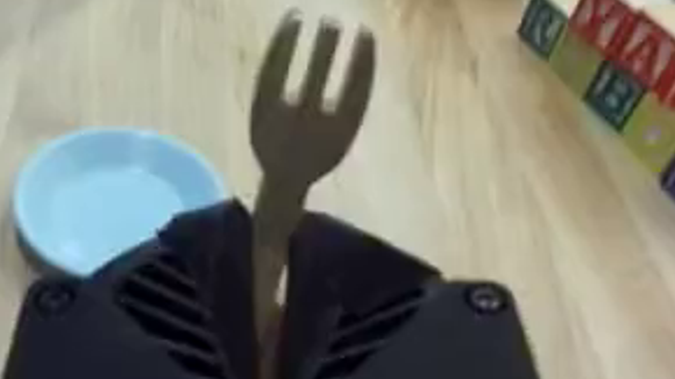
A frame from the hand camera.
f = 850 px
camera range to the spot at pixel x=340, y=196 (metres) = 0.356
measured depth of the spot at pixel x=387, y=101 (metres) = 0.413
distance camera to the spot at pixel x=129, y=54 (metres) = 0.389
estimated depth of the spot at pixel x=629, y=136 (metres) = 0.432
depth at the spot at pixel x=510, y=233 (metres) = 0.366
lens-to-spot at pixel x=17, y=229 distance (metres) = 0.300
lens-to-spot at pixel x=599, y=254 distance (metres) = 0.372
